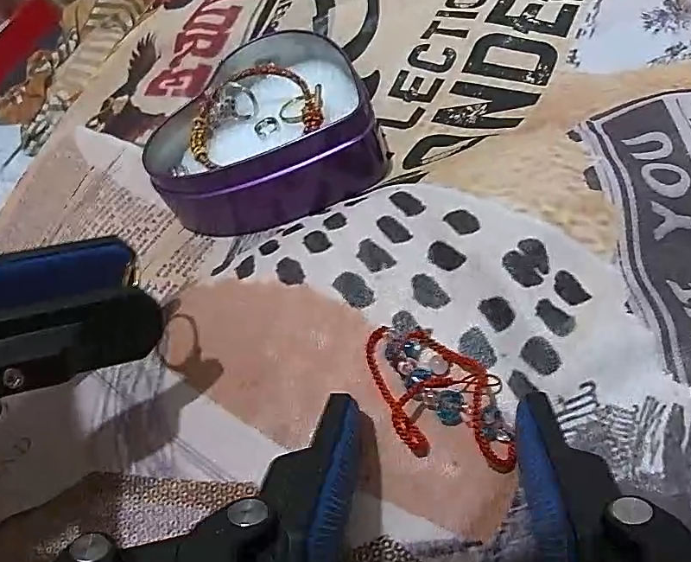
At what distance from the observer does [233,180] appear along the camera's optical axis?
19.5 centimetres

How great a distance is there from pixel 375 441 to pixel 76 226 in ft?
0.663

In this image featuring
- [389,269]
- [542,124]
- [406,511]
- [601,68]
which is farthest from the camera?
[601,68]

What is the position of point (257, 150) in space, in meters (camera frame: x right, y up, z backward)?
(-0.037, 0.053, -0.214)

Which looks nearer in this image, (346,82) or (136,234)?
(346,82)

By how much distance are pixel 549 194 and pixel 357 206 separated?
57 millimetres

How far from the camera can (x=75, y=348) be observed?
0.107 m

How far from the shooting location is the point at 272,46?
0.245 metres

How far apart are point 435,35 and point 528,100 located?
0.067 m

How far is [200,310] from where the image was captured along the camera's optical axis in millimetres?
157

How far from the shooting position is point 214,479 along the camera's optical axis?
12.1 cm

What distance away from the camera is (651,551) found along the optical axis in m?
0.060

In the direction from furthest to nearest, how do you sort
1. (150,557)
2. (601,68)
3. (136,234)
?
1. (136,234)
2. (601,68)
3. (150,557)

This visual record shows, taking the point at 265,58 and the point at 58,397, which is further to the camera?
the point at 265,58

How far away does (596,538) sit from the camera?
0.068 metres

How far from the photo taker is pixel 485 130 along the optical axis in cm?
20.5

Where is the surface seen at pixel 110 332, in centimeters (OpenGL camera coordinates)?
(-5.5, -1.2, -11.4)

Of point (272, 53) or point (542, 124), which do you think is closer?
point (542, 124)

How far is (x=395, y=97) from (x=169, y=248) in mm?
122

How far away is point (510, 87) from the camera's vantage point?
215mm

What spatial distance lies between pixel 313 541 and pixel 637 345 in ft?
0.272

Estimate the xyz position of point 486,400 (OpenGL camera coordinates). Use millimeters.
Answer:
(31, -27, -114)
